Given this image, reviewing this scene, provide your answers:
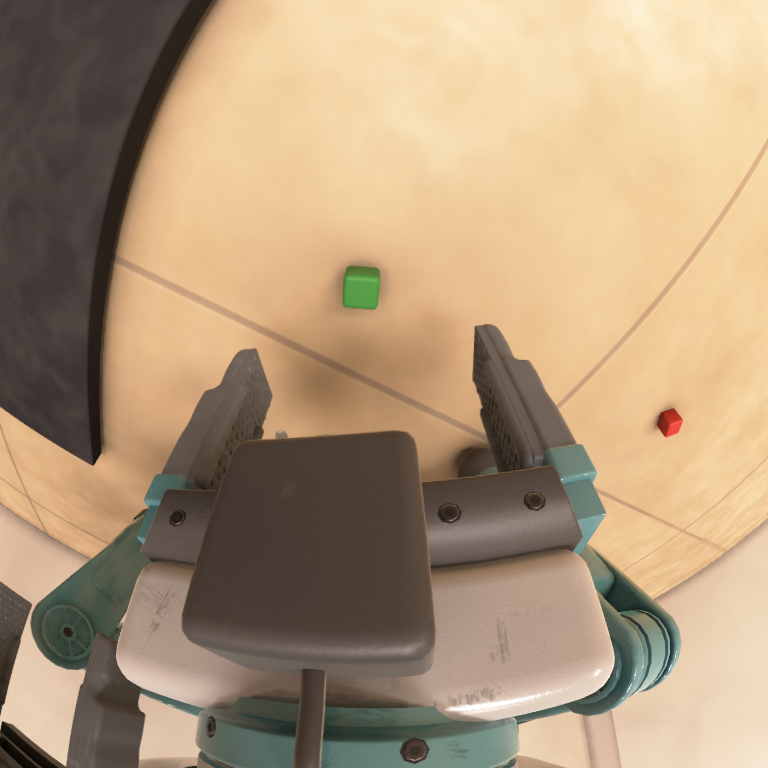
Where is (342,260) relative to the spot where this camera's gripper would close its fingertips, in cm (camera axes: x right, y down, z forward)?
(-1.9, -6.9, 5.9)

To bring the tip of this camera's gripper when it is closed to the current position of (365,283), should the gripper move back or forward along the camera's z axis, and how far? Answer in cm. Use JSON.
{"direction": "forward", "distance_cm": 4.7}

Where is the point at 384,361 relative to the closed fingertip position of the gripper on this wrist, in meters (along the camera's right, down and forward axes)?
(0.008, -0.007, 0.106)

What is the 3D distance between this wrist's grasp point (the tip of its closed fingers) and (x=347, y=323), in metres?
0.094

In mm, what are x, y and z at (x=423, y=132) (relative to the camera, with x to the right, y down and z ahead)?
(23, -144, 169)

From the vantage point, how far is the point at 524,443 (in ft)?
0.303

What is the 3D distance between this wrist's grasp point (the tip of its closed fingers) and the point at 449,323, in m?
0.108

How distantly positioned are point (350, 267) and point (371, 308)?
29 mm

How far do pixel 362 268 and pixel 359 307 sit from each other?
0.082 ft

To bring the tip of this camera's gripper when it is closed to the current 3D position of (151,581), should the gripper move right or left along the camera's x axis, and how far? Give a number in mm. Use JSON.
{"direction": "left", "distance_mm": 40}

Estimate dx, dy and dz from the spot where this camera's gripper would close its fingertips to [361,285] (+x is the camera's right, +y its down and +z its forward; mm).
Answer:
(-5, -48, 47)

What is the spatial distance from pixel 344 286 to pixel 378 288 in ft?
0.066

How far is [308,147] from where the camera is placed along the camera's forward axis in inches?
6.80

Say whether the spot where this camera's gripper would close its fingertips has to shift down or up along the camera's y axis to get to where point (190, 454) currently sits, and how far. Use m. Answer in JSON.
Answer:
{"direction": "down", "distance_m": 0.032}

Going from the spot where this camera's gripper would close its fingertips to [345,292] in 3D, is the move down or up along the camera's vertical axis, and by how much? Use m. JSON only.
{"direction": "up", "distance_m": 0.045}

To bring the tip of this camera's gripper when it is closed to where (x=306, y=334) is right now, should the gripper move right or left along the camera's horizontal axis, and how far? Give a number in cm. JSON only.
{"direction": "left", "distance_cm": 4.7}

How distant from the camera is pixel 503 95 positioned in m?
0.152

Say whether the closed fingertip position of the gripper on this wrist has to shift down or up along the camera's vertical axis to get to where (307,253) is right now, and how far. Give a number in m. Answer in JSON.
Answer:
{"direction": "up", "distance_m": 0.073}

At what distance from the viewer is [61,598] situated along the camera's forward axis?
0.140 m

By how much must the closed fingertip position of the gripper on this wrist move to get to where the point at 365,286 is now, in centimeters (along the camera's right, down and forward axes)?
(-0.3, -4.8, 4.8)
